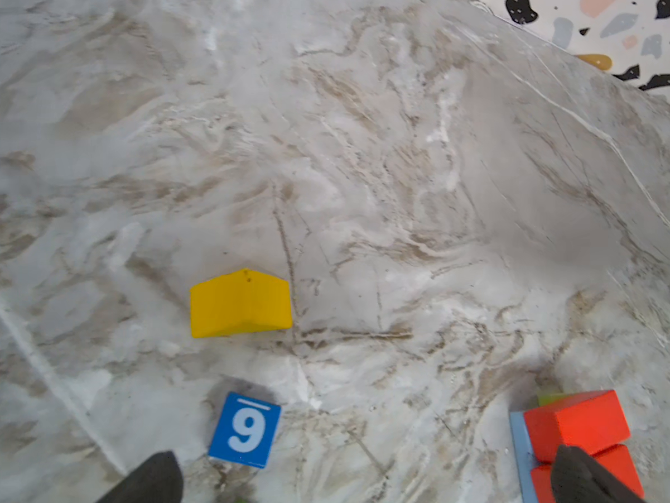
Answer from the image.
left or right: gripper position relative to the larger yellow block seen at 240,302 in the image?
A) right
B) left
A) right
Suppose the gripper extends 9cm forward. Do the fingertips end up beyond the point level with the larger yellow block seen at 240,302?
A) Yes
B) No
B) No
